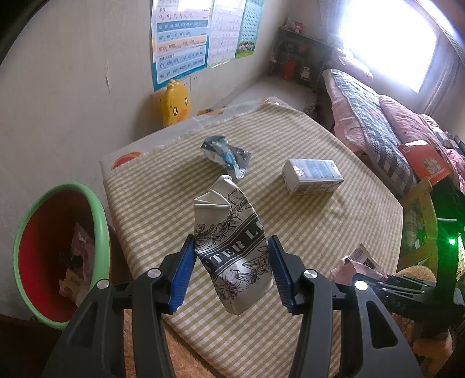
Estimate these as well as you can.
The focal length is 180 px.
camera proximity the white crumpled carton @ x=232, y=247 vs the wall poster: the white crumpled carton
the white crumpled carton @ x=232, y=247 est. width: 46 millimetres
lens-to-milk carton @ x=312, y=176 distance: 275 millimetres
